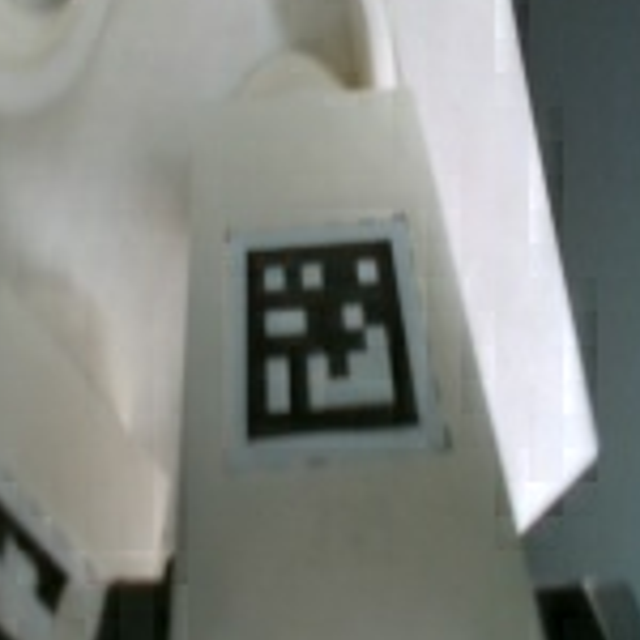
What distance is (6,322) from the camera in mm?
116

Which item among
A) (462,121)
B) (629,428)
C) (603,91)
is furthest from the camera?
(629,428)

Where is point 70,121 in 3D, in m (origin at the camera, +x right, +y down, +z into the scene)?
(-0.049, -0.022, 0.131)

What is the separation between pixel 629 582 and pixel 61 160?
0.158m

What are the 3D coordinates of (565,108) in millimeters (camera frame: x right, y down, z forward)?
(57, -28, 158)

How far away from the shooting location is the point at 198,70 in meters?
0.133

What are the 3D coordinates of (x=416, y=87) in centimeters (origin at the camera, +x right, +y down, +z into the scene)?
(1.7, -2.3, 11.9)

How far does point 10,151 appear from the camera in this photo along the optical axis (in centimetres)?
13.0

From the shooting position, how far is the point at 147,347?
0.467 feet

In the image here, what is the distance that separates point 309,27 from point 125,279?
4.8cm

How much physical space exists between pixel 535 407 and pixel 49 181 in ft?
0.330

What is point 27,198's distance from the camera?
0.132 m

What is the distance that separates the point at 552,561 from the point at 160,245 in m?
0.114

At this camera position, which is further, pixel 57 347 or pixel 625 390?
pixel 625 390

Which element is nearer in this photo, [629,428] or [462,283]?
[462,283]

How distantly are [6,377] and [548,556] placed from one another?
0.137 m

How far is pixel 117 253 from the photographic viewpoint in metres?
0.137

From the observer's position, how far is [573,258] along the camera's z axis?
16.7 centimetres

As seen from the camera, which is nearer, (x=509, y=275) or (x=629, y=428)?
(x=509, y=275)

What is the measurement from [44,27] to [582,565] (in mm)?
153

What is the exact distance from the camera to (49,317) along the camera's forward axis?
0.134 metres

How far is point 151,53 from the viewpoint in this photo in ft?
0.429

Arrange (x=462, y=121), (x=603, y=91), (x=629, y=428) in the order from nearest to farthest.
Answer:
(x=462, y=121) → (x=603, y=91) → (x=629, y=428)
